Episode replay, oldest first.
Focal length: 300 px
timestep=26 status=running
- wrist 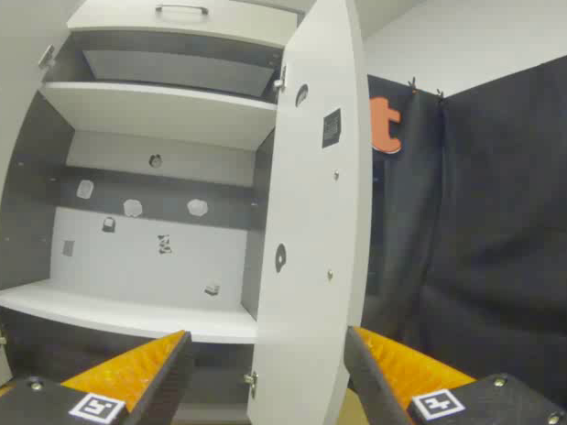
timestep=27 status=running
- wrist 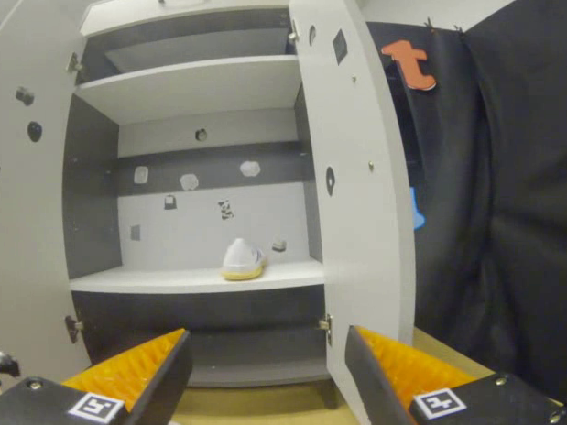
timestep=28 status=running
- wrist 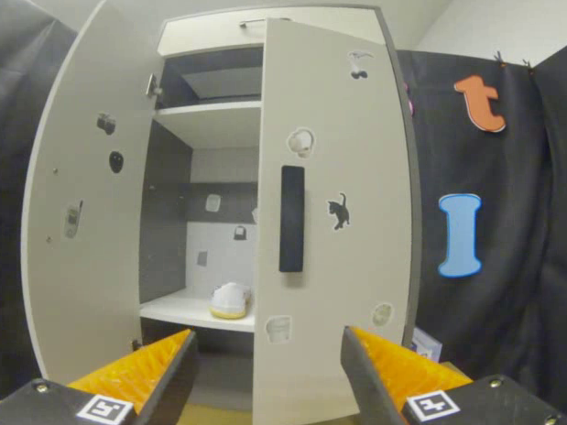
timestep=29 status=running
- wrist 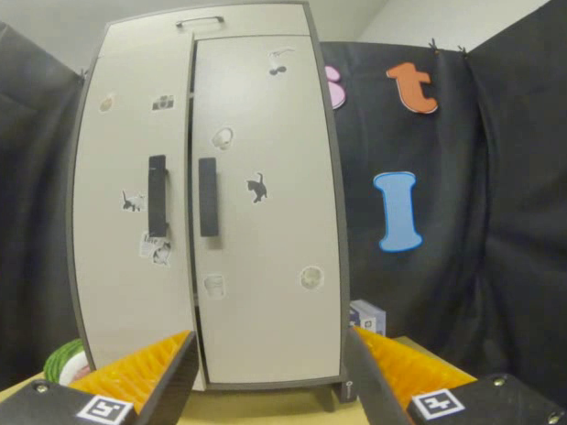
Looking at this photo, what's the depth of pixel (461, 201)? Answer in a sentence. Looking through the camera, pixel (461, 201) is about 96.1 cm away.
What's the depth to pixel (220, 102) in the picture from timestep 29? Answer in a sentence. Pixel (220, 102) in the picture from timestep 29 sits 52.3 cm from the camera.
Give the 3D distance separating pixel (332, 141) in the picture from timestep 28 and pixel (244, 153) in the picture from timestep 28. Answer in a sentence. Pixel (332, 141) in the picture from timestep 28 and pixel (244, 153) in the picture from timestep 28 are 42.7 cm apart.
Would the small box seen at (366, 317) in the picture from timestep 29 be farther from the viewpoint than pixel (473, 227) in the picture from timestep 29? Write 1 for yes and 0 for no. 0
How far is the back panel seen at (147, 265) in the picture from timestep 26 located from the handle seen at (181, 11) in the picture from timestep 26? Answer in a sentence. Taking depth into account, the back panel seen at (147, 265) in the picture from timestep 26 and the handle seen at (181, 11) in the picture from timestep 26 are 68.3 cm apart.
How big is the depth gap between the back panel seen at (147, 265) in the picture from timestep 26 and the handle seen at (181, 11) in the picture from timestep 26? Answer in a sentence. The front-to-back separation from the handle seen at (181, 11) in the picture from timestep 26 back to the back panel seen at (147, 265) in the picture from timestep 26 is 21.4 cm.
